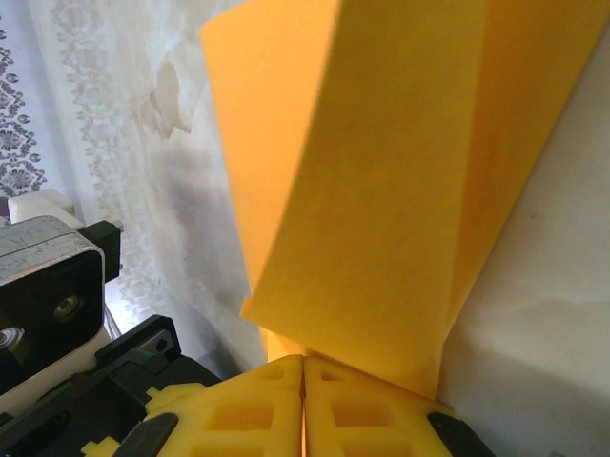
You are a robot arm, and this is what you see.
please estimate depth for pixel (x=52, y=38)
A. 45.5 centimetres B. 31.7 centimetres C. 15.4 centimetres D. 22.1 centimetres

A

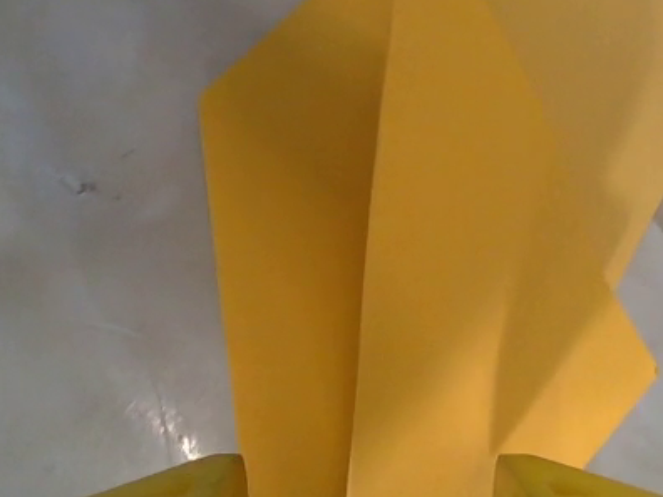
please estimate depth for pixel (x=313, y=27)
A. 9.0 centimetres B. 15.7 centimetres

B

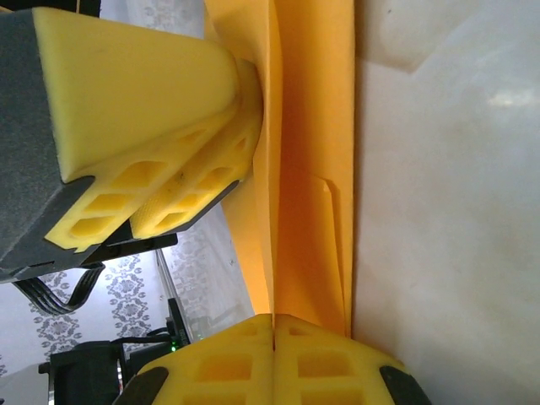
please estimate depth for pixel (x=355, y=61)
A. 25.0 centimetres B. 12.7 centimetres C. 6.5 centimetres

C

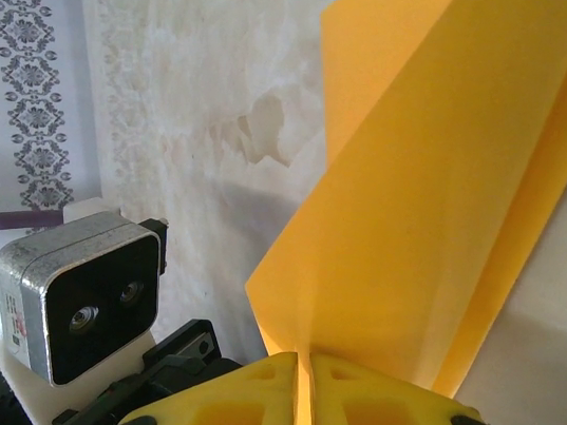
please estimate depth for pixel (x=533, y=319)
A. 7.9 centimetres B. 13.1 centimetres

A

